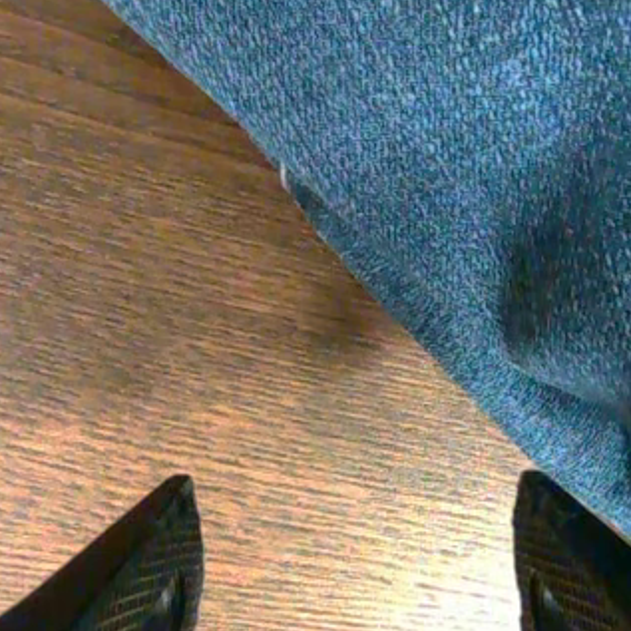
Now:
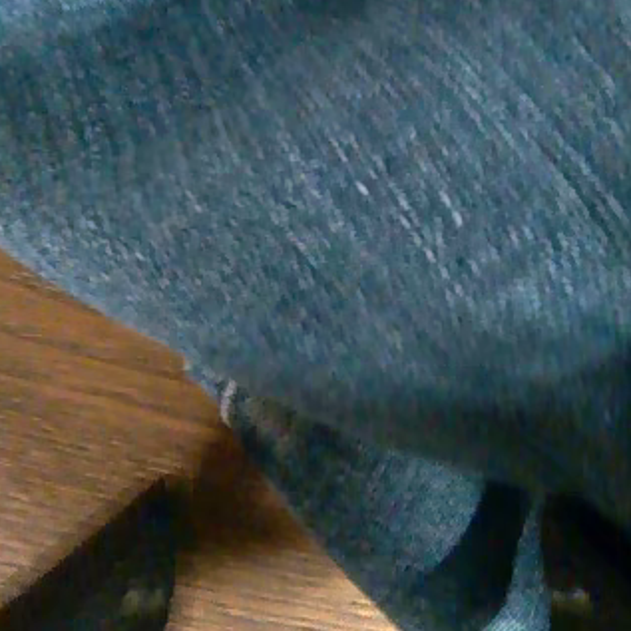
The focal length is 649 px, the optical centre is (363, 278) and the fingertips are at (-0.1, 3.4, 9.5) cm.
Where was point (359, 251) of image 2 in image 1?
[398, 24]
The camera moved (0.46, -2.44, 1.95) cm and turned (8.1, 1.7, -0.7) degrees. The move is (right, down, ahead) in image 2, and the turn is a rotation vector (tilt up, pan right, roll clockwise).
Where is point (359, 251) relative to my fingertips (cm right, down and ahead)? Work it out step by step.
In image 1: (398, 24)
Lens distortion: small
Without the rotation = (398, 24) rotated by (-8.1, -1.7, 0.7) degrees = (380, 125)
Parallax in y = 125 - 251 = -126 px
Pixels from centre = 125 - 278 = -153 px
Depth = (focal length × move down - pixels from centre × move ahead) / parallax = (649 × (-2.44) - (-153) × 1.95) / (-126) = (-1583.56 - (-298.35)) / (-126) = -1285.21 / (-126) = 10.2 cm
Right of the camera = (x - centre x) × depth / focal length = (359 - 363) × 10.2 / 649 = -0.1 cm
Down from the camera = (y - centre y) × depth / focal length = (251 - 278) × 10.2 / 649 = -0.4 cm
From the fingertips = (right, down, depth) - fingertips = (-0.1, -0.4, 10.2) - (-0.1, 3.4, 9.5) = (0.0, -3.8, 0.7) cm
Is that point where the fingertips would close? no
